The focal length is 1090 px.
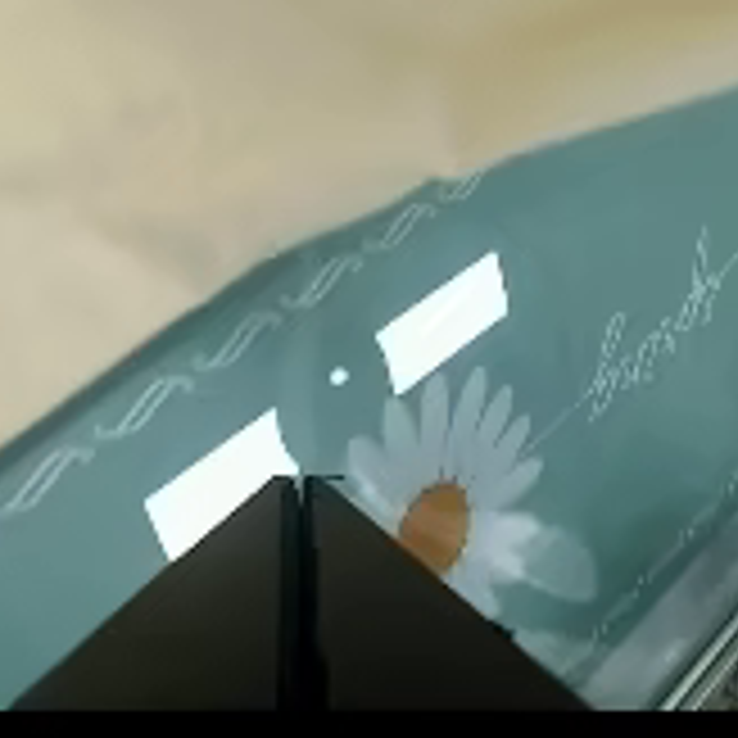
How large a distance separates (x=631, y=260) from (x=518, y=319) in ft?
0.229

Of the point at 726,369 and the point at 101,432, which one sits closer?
the point at 101,432

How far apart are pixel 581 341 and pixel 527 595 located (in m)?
0.107

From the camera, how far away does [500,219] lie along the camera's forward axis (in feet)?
1.278

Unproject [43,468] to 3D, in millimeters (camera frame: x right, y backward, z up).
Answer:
(-88, -289, -27)

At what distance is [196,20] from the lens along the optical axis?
28.6 cm

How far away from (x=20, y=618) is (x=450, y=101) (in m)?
0.208

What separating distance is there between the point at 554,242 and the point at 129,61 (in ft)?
0.632

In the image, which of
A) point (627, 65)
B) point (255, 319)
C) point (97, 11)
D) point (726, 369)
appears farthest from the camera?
point (726, 369)

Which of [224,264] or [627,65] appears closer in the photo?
[224,264]

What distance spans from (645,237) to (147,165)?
238mm

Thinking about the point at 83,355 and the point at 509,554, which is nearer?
the point at 83,355

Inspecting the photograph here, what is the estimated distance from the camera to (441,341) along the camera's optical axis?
38.4 cm

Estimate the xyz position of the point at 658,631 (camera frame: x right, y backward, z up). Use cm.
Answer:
(13.9, -53.4, -12.7)

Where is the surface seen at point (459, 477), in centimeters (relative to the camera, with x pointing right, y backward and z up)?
(3.4, -40.8, -4.0)

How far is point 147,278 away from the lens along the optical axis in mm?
296

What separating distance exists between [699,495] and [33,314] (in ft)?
1.188

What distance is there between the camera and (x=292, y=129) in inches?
12.47

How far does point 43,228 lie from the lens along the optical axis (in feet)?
0.891

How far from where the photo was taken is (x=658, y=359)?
1.575 ft

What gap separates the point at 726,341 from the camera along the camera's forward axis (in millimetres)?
516

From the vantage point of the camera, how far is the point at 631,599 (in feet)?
1.675

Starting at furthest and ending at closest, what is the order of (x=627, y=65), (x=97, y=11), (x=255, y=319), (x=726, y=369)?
1. (x=726, y=369)
2. (x=627, y=65)
3. (x=255, y=319)
4. (x=97, y=11)
